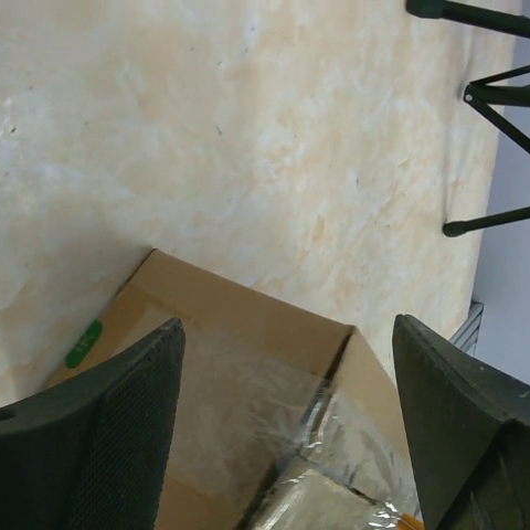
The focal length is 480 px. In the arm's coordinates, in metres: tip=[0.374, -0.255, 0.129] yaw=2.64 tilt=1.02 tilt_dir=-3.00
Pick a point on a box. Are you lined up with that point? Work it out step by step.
Box: at (278, 363)
Where the gripper would land, going straight down: (96, 258)
Gap right in the picture ≈ 0.020 m
Gap up in the picture ≈ -0.030 m
Picture right, in the arm's axes = (cos(yaw), sin(yaw)) = (cos(2.64), sin(2.64)) = (-0.877, 0.481)
Picture up, in the arm's axes = (-sin(yaw), cos(yaw)) = (-0.481, -0.877)
Move = gap right * picture right + gap up * picture up = 0.020 * (-0.877, 0.481) + (-0.030) * (-0.481, -0.877) = (-0.003, 0.036) m
New position = tip + move = (0.374, -0.255) + (-0.003, 0.036) = (0.371, -0.219) m
Distance to move = sqrt((-0.003)^2 + 0.036^2) = 0.036 m
Lined up (within 0.02 m)? 0.036 >= 0.02, so no
